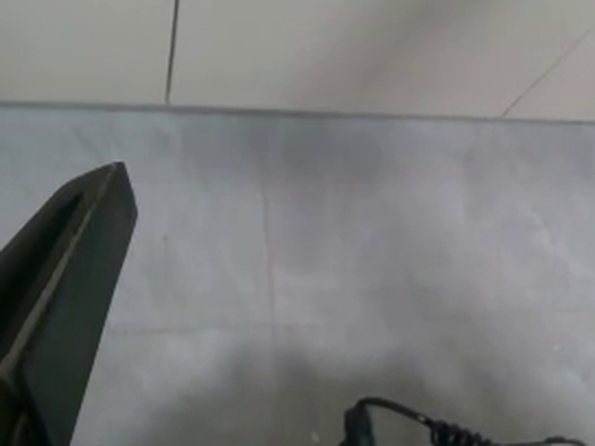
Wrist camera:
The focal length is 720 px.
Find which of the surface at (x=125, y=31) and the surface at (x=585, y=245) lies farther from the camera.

I'd go with the surface at (x=585, y=245).

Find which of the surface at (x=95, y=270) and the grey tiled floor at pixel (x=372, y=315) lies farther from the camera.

I'd go with the grey tiled floor at pixel (x=372, y=315).

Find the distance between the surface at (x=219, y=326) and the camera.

I'd say 78.1 cm.

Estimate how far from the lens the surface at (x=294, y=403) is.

77.2 cm or so.

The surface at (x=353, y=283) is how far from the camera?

Somewhere near 82.8 cm.

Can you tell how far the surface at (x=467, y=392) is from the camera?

Roughly 81.8 cm from the viewpoint.

